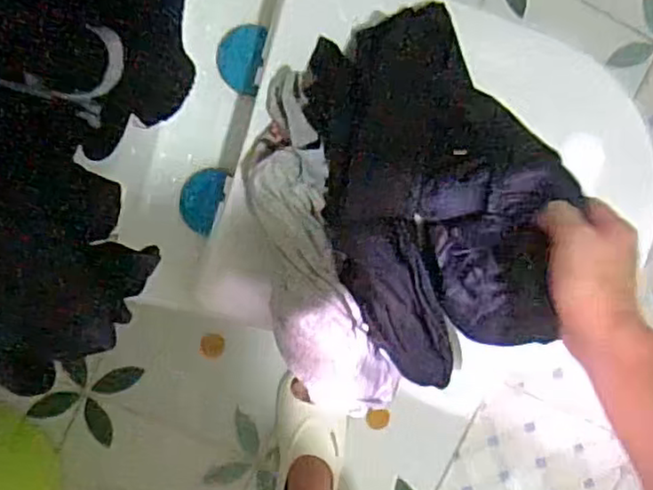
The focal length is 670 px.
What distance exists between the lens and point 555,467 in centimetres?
114.4

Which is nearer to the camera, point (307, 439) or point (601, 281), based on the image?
point (601, 281)

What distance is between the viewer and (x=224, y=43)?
0.635 metres

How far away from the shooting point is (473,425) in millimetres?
1140

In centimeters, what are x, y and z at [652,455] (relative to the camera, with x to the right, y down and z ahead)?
(18.1, 11.7, 37.8)

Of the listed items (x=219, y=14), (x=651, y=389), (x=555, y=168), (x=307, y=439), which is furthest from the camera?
(x=307, y=439)

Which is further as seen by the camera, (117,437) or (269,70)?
(117,437)

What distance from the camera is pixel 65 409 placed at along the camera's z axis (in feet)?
3.439

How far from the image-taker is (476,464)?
1150 millimetres

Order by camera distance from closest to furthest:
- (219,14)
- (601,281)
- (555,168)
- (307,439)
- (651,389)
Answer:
(651,389), (601,281), (555,168), (219,14), (307,439)

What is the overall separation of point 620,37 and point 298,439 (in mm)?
823

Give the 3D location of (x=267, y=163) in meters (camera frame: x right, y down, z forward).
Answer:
(-0.049, -0.068, 0.554)

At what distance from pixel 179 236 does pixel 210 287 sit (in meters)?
0.065

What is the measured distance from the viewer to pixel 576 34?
3.643ft

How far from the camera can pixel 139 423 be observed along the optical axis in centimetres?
107.7

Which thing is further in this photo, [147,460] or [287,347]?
[147,460]

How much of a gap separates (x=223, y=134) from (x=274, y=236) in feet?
0.474

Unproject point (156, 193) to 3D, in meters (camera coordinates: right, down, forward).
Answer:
(-0.162, -0.049, 0.636)

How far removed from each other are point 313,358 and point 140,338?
56.8cm

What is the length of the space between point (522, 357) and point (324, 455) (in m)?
0.366

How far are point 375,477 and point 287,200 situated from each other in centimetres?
73.0

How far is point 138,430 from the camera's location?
1077 mm

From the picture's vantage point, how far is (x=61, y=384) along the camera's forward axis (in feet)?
3.407
